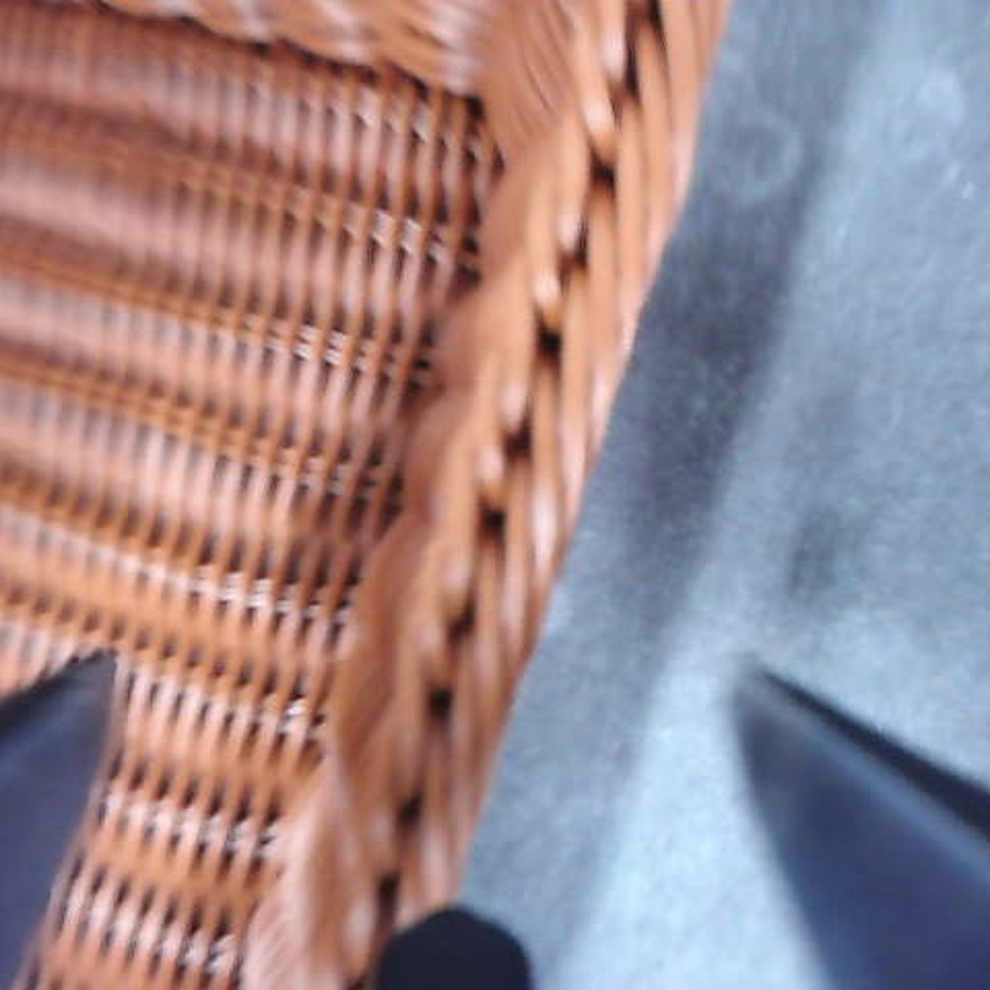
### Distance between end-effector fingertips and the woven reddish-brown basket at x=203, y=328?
Roughly 84 mm.

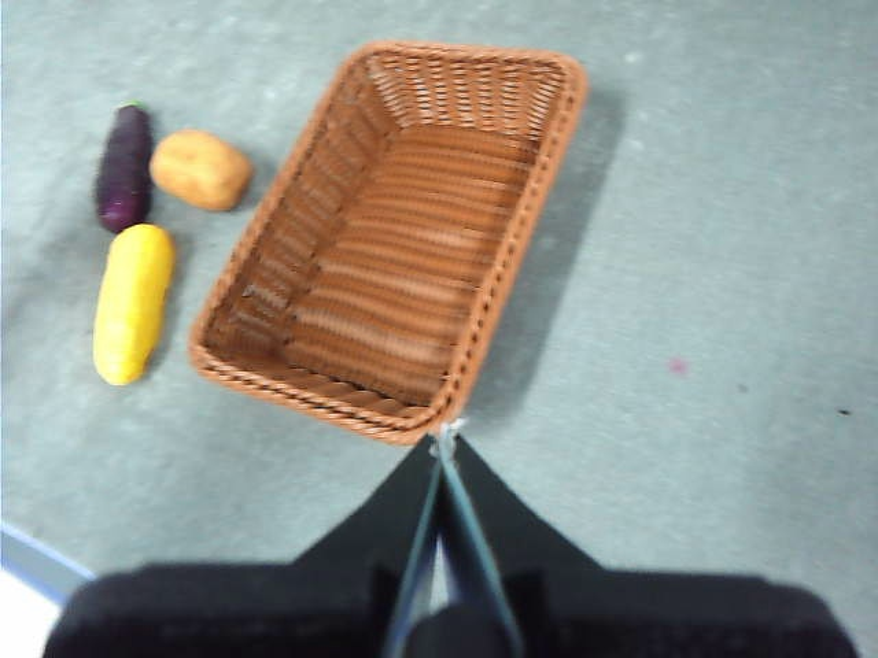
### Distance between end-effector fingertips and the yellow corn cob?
Roughly 429 mm.

